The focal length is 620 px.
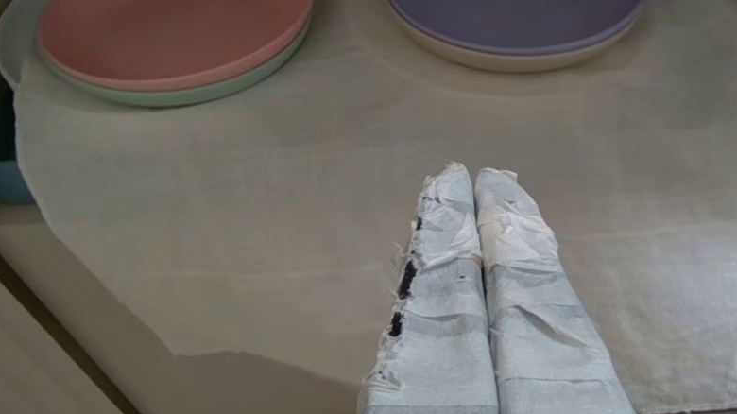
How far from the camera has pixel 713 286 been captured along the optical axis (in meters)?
0.400

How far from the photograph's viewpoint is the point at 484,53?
0.407 meters

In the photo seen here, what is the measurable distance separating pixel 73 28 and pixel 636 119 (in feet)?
1.342

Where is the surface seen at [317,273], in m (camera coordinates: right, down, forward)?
(-0.034, 0.046, 0.428)

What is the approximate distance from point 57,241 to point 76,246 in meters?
0.023

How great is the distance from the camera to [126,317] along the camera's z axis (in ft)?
1.832

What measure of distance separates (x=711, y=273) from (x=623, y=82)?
0.471ft

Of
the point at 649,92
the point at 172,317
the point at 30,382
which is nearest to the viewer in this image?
the point at 649,92

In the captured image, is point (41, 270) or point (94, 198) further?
point (41, 270)

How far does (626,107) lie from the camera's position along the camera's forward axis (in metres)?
0.401

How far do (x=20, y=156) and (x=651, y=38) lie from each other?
1.469ft

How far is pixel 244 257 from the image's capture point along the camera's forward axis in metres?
0.435

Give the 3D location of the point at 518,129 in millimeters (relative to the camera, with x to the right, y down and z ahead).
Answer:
(100, -52, 402)

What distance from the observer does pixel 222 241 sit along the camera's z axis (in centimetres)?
43.3

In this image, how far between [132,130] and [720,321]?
1.384 ft

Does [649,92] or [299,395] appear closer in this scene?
[649,92]

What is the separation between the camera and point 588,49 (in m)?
0.407

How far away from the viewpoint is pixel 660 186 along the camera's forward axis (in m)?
0.391

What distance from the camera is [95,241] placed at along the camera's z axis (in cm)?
46.0

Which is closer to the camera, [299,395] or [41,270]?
[41,270]

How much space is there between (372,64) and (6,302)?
0.353 meters

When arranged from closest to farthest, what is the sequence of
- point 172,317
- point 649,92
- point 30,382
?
1. point 649,92
2. point 172,317
3. point 30,382

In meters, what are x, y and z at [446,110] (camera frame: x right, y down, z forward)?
(0.053, -0.065, 0.412)
